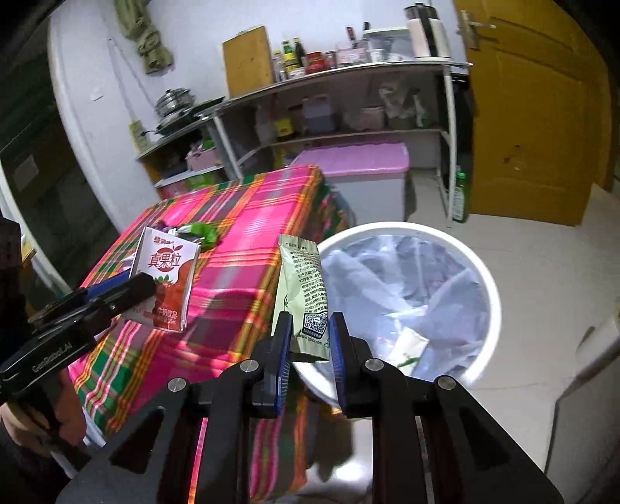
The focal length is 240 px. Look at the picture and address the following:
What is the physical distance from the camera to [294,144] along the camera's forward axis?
1.26m

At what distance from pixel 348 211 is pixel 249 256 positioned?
0.36 metres

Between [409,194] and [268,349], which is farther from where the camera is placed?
[409,194]

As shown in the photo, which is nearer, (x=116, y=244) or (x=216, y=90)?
(x=116, y=244)

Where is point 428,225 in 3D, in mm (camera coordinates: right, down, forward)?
(564, -166, 1015)

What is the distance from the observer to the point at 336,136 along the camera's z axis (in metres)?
1.09

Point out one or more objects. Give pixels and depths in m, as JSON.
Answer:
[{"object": "pale green sachet", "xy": [304, 295], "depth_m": 0.131}, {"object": "white bin", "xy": [481, 271], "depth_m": 0.225}]

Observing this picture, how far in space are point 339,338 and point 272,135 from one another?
4.490 ft

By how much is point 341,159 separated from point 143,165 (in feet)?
4.25

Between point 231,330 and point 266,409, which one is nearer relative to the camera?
point 266,409

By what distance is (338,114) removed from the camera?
1.07 m

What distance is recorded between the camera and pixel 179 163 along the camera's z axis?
1261mm

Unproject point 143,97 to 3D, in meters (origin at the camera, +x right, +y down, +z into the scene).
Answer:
(-1.160, -1.146, 1.075)

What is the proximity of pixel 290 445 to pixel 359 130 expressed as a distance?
122.4cm

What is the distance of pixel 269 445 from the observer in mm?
194

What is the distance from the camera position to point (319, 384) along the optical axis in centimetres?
19.0

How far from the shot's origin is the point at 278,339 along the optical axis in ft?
0.31

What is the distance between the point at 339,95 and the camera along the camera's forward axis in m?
1.01
